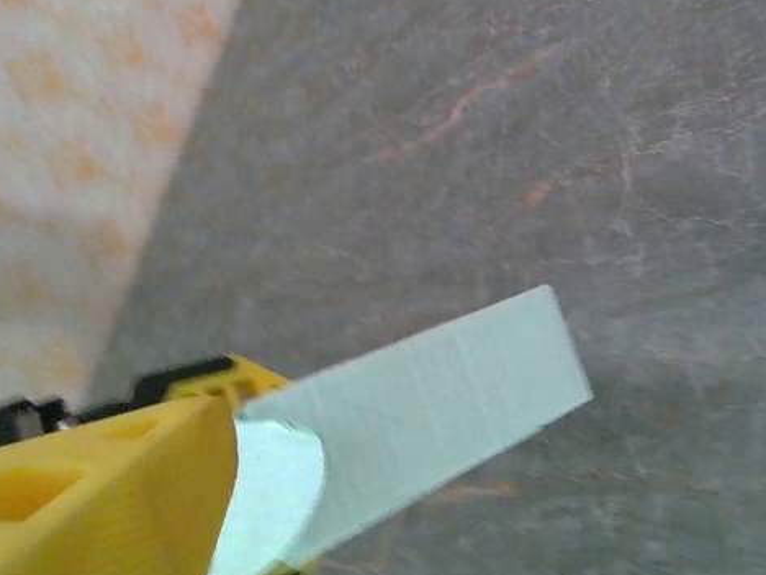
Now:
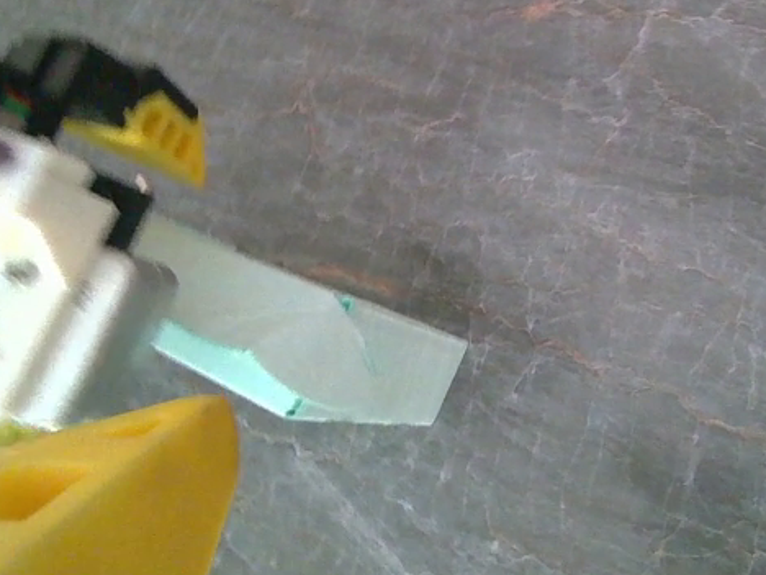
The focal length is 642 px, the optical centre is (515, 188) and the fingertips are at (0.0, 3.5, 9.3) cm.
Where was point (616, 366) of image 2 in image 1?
[730, 477]
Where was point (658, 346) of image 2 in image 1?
[759, 441]
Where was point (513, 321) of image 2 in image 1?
[624, 473]
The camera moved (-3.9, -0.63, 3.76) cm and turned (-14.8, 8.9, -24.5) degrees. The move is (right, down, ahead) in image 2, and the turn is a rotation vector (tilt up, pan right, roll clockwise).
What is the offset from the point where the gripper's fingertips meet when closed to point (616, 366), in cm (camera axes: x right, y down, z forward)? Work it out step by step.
Same point in image 1: (730, 477)
Lens distortion: small
Without the rotation = (730, 477) rotated by (14.8, -8.9, 24.5) degrees = (523, 329)
Parallax in x = 523 − 616 = -93 px
Pixels from centre = 523 − 515 = 8 px
Depth = (focal length × move right − pixels from centre × move ahead) ÷ parallax = (642 × (-3.9) − 8 × 3.76) ÷ (-93) = (-2503.8 − 30.08) ÷ (-93) = -2533.88 ÷ (-93) = 27.2 cm
Right of the camera = (x − centre x) × depth ÷ focal length = (616 − 515) × 27.2 ÷ 642 = 4.3 cm
Down from the camera = (y − centre y) × depth ÷ focal length = (366 − 188) × 27.2 ÷ 642 = 7.5 cm
Offset = (right, down, depth) − fingertips = (4.3, 7.5, 27.2) − (0.0, 3.5, 9.3) = (4.3, 4.0, 17.9) cm
If I closed now, would that point be between the fingertips? no
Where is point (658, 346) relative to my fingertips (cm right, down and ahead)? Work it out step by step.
Same point in image 1: (759, 441)
Lens distortion: small
Without the rotation = (759, 441) rotated by (14.8, -8.9, 24.5) degrees = (560, 311)
Parallax in x = 560 − 658 = -98 px
Pixels from centre = 560 − 515 = 45 px
Depth = (focal length × move right − pixels from centre × move ahead) ÷ parallax = (642 × (-3.9) − 45 × 3.76) ÷ (-98) = (-2503.8 − 169.2) ÷ (-98) = -2673 ÷ (-98) = 27.3 cm
Right of the camera = (x − centre x) × depth ÷ focal length = (658 − 515) × 27.3 ÷ 642 = 6.1 cm
Down from the camera = (y − centre y) × depth ÷ focal length = (346 − 188) × 27.3 ÷ 642 = 6.7 cm
Offset = (right, down, depth) − fingertips = (6.1, 6.7, 27.3) − (0.0, 3.5, 9.3) = (6.1, 3.2, 18.0) cm
If I closed now, would that point be between the fingertips? no
